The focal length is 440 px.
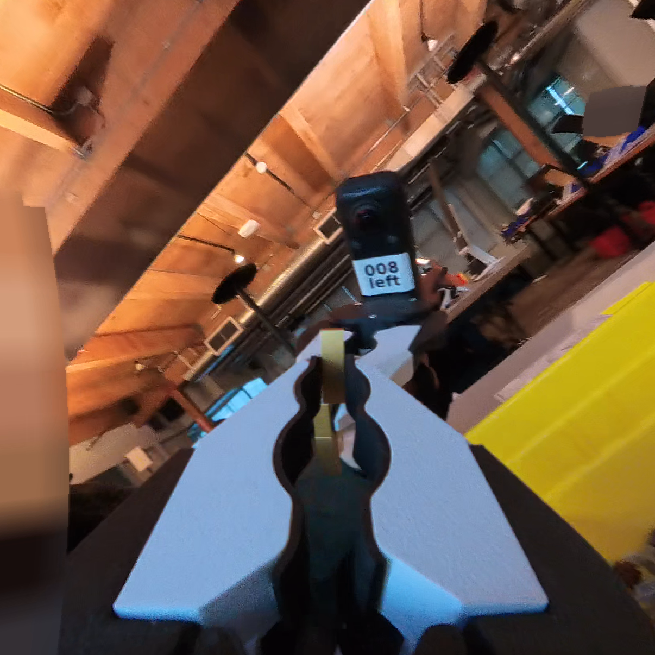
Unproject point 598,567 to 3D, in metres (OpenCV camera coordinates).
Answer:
(0.043, 0.039, 0.062)

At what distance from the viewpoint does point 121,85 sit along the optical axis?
321.2cm

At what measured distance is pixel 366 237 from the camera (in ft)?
1.009

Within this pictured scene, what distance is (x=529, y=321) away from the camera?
4465 millimetres

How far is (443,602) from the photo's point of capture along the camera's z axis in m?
0.058

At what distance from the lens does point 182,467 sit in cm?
8.6

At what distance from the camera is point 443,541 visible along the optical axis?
68 mm

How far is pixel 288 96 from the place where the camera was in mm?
2974

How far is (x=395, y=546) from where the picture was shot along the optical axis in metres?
0.067

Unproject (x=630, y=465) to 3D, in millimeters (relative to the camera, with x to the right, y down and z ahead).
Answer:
(152, 71, 205)

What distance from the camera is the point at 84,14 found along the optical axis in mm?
2944

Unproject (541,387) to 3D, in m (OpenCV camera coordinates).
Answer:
(0.111, 0.034, 0.220)
